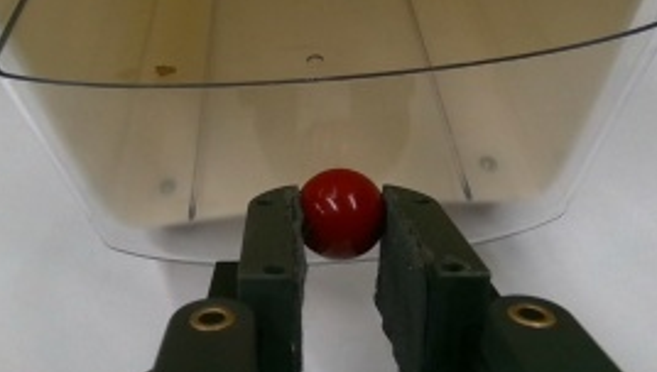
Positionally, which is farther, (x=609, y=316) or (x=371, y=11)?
(x=371, y=11)

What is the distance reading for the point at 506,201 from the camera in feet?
0.540

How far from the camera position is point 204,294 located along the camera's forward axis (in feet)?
0.499

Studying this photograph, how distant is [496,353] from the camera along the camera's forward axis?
0.067 metres

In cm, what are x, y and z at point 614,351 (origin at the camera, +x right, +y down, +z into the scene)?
(7.4, 4.3, 14.2)

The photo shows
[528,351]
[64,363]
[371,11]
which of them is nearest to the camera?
[528,351]

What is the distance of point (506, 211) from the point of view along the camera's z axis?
16.5 cm

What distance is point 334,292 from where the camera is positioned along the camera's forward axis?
0.498ft

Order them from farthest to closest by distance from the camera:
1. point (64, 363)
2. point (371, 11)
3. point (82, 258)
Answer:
point (371, 11)
point (82, 258)
point (64, 363)

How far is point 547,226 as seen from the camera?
166 millimetres

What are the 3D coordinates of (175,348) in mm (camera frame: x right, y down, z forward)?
(-18, 19, 61)

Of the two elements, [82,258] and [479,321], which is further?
[82,258]

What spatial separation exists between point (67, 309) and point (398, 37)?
15.8 cm

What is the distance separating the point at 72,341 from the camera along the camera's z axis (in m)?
0.143

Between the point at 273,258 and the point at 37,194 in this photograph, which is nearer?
the point at 273,258

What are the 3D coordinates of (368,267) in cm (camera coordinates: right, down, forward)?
(1.2, 2.4, 15.6)

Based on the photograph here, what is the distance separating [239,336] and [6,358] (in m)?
0.113

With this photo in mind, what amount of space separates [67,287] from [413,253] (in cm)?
11.8

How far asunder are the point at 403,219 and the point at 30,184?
0.147 meters

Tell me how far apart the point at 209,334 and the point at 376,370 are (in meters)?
0.084

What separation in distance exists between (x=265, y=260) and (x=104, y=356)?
0.089 metres

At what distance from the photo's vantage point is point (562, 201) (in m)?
0.170

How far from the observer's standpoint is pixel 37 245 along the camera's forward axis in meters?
0.163
